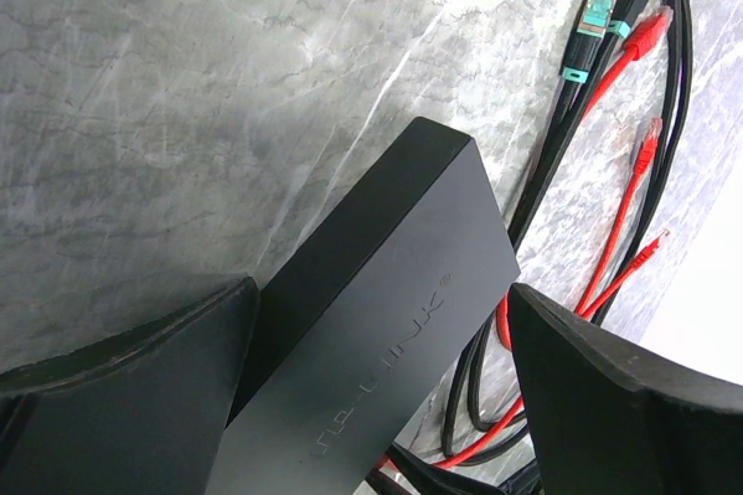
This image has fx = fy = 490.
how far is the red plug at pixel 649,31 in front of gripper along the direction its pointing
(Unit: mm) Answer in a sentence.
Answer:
Along the tool axis, the red plug at pixel 649,31 sits beyond the tool tip by 175 mm.
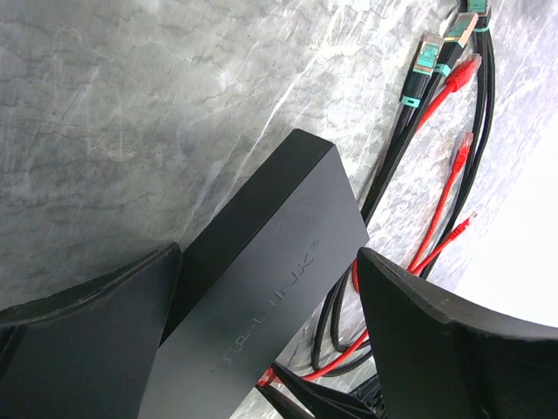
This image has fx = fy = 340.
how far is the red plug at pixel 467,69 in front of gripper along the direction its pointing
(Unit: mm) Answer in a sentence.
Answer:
Along the tool axis, the red plug at pixel 467,69 sits beyond the tool tip by 173 mm.
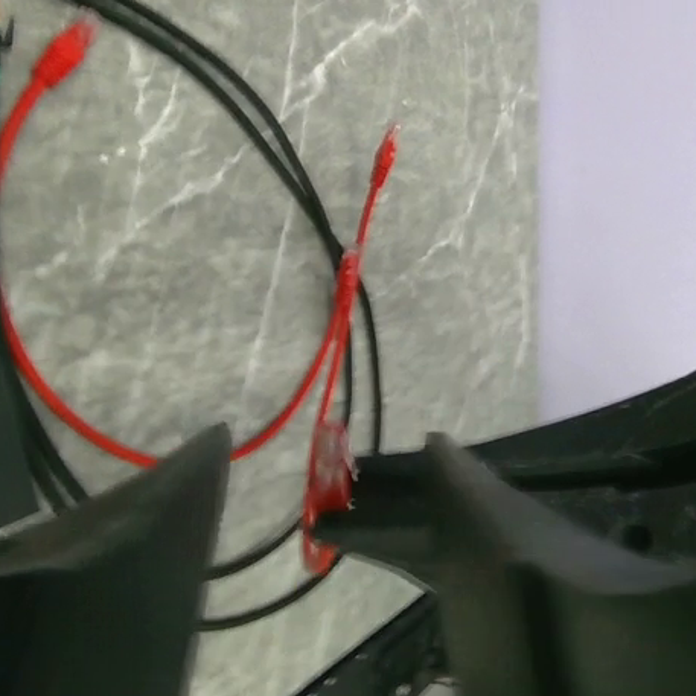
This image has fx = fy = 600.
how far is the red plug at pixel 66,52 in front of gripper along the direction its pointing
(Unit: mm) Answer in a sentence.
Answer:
Along the tool axis, the red plug at pixel 66,52 sits beyond the tool tip by 197 mm.
